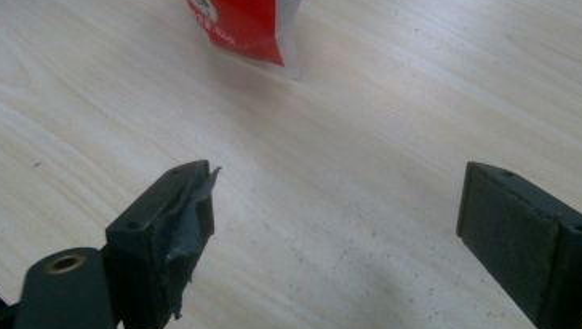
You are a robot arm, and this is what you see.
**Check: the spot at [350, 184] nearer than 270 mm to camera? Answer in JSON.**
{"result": true}

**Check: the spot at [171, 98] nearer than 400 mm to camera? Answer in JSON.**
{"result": true}

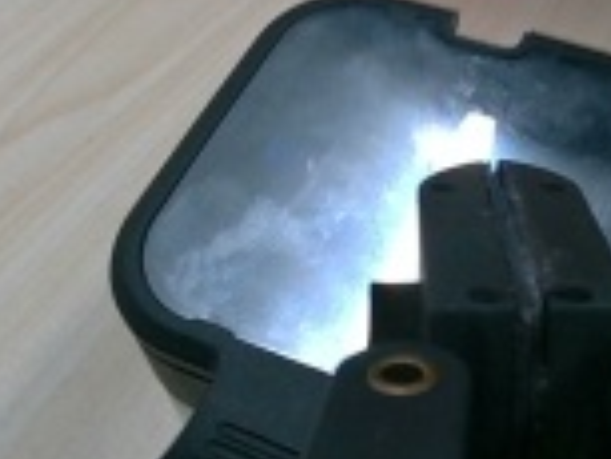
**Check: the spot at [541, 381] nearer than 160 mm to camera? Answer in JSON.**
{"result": true}

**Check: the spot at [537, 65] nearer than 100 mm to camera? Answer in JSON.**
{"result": false}

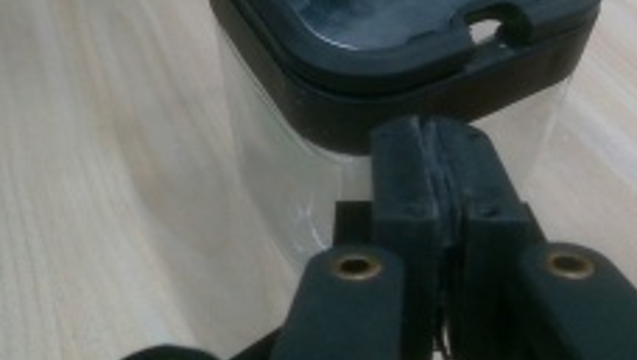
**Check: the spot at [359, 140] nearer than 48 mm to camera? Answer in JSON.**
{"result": false}

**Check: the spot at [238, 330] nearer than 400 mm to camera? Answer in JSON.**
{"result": true}

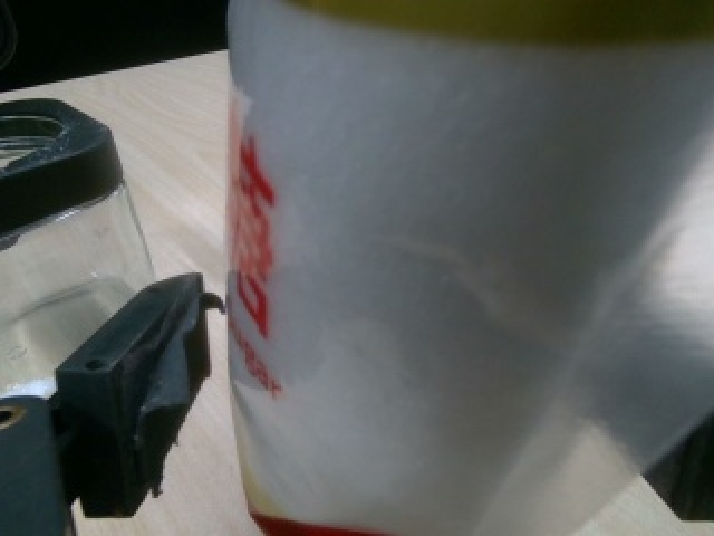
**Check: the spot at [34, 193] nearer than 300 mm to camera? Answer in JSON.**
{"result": true}

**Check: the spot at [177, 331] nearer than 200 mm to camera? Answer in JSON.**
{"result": true}

